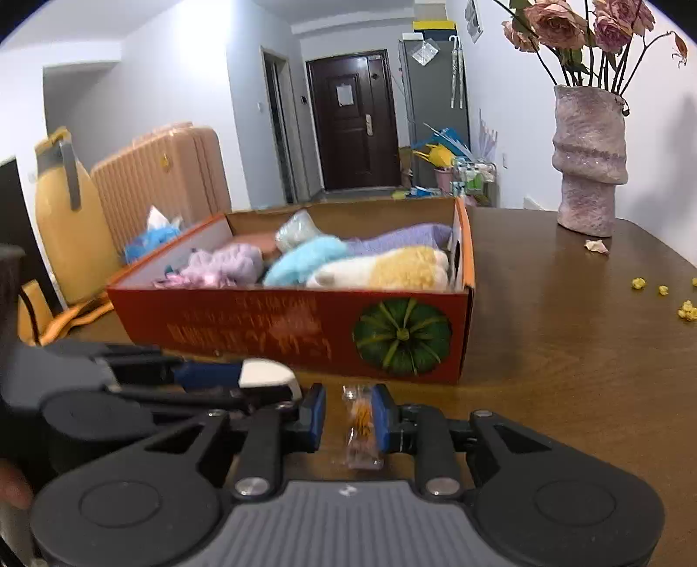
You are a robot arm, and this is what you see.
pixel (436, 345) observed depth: 18.0 centimetres
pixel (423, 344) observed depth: 18.2 centimetres
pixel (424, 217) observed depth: 35.2 centimetres
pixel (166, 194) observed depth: 49.9 centimetres
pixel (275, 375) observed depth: 19.4 centimetres
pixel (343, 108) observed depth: 388.2 centimetres
